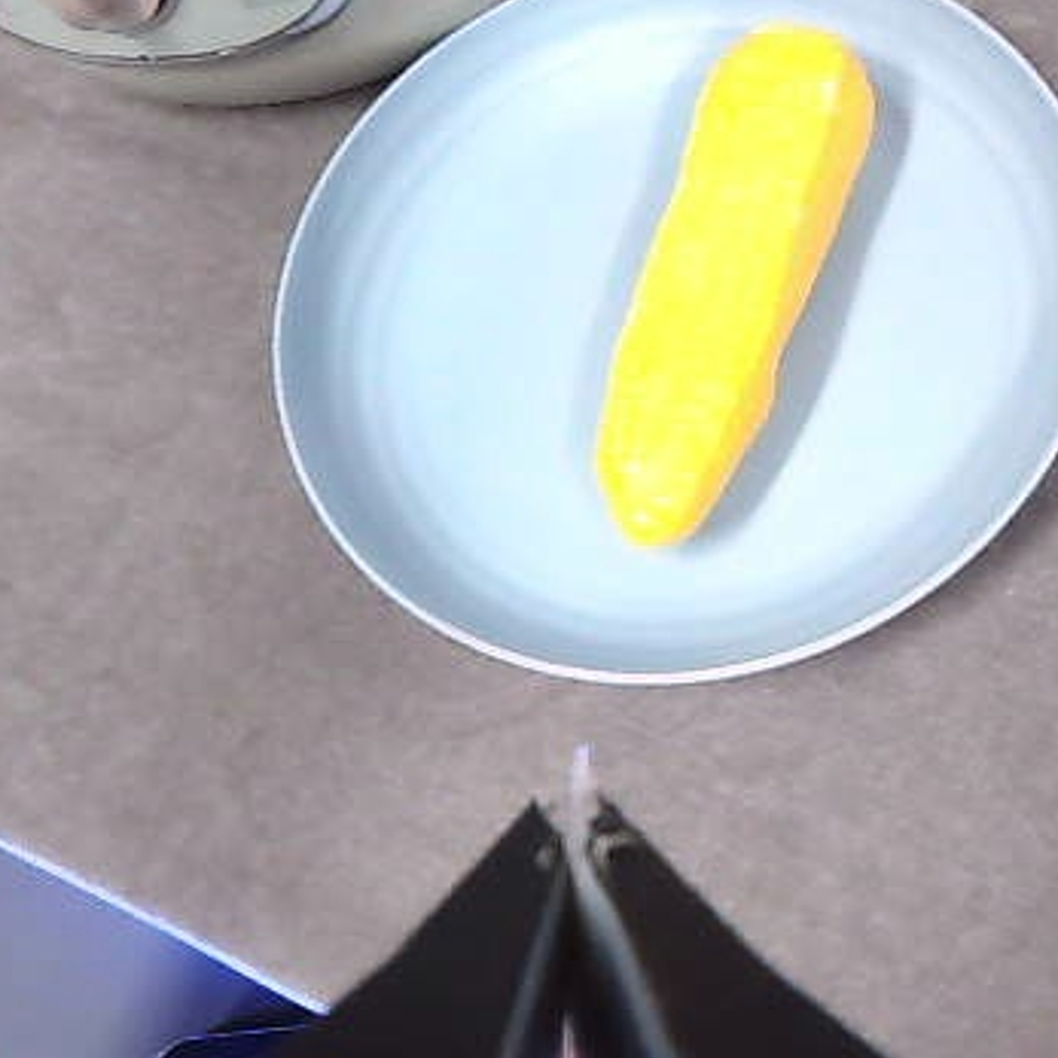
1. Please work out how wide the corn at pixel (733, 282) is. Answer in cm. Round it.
4
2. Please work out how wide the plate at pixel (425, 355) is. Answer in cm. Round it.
20
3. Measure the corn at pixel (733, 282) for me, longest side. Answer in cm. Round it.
13
